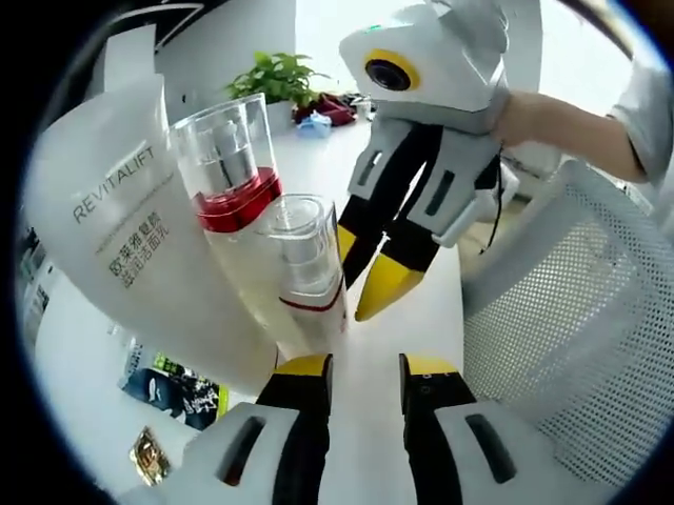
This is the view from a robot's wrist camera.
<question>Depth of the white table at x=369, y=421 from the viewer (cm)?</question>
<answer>12.4 cm</answer>
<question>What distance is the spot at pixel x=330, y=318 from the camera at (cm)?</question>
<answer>10.7 cm</answer>
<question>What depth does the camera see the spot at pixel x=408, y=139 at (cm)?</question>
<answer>11.8 cm</answer>
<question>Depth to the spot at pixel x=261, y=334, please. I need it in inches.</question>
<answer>4.2 in</answer>
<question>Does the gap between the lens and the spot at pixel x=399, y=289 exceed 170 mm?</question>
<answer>no</answer>
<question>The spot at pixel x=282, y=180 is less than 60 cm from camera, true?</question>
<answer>yes</answer>
